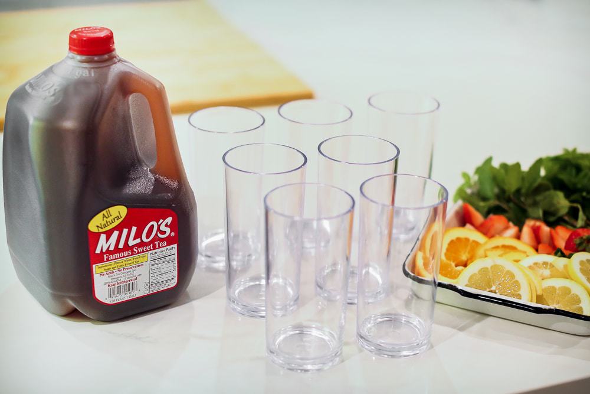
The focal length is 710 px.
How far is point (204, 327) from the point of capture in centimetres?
88

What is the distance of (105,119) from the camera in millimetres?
757

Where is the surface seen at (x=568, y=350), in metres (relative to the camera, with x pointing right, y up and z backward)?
(0.33, -0.18, -0.86)

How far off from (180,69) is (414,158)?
845mm

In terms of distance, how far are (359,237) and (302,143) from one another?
0.78ft

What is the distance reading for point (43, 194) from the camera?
2.53ft

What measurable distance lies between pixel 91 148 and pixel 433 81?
1227 millimetres

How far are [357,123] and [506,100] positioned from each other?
0.41 metres

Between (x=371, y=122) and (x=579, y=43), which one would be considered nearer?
(x=371, y=122)

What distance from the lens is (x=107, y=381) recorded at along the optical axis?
785 mm

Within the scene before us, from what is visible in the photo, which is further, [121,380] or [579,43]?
[579,43]

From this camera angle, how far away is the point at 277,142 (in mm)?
1324

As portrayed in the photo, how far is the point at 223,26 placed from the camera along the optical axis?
2068 millimetres

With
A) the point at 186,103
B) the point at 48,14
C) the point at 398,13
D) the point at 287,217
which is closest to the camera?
the point at 287,217

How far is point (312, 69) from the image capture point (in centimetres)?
189

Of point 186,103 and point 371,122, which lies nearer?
point 371,122

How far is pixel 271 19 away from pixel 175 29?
478mm

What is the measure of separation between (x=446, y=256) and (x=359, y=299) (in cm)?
20

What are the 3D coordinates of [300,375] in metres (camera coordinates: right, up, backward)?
(0.01, -0.20, -0.80)

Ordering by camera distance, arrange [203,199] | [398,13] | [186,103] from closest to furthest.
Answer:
[203,199], [186,103], [398,13]

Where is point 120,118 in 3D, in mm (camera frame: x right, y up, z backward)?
(-189, 85, -771)

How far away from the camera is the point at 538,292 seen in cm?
90

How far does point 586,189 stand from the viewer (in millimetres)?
1155
